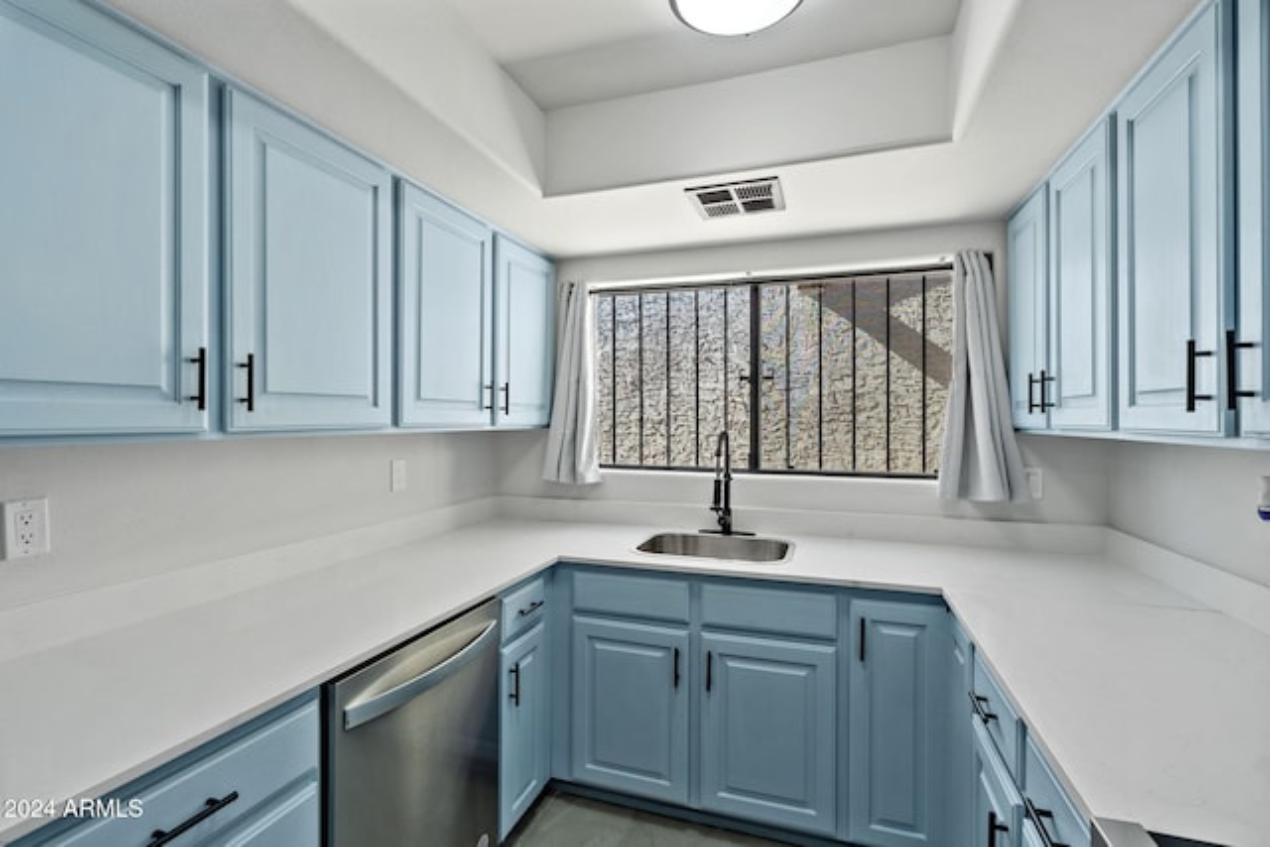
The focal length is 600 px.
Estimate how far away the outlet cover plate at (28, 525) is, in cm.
123.8
